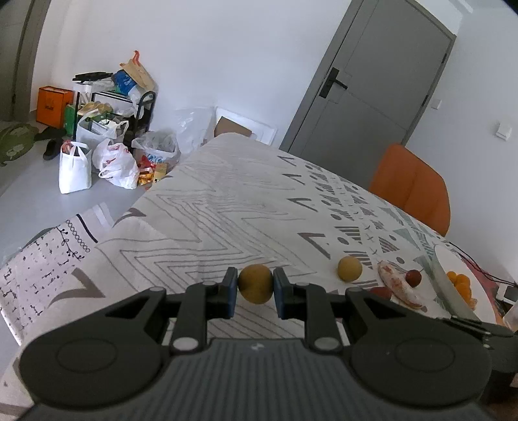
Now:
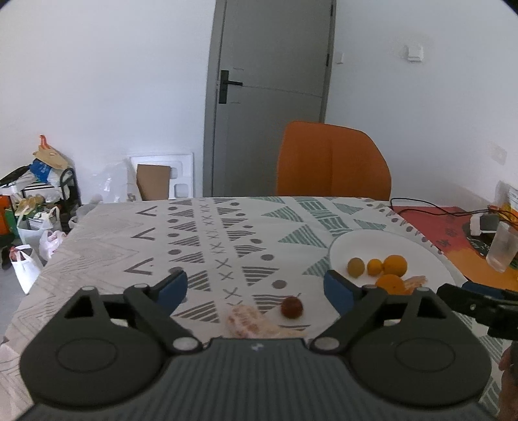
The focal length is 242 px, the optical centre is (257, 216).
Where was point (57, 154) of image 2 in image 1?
[145, 74]
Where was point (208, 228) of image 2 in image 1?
[343, 197]
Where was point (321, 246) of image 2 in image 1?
[418, 249]
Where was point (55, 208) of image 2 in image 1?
[126, 122]
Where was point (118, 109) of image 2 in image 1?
[223, 59]
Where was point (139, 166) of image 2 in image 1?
[222, 118]
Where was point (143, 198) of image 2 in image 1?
hidden
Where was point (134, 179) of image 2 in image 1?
[212, 129]
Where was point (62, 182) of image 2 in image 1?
[142, 101]
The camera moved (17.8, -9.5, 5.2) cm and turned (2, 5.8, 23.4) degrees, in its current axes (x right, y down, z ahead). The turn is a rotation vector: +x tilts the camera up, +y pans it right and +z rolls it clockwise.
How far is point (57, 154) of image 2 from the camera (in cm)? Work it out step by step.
Same point in image 1: (145, 74)
Lens distortion: too large to triangulate
Estimated depth: about 123.3 cm
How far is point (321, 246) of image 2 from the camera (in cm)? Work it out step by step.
Same point in image 1: (418, 249)
Lens distortion: too large to triangulate
Estimated depth: about 38.0 cm
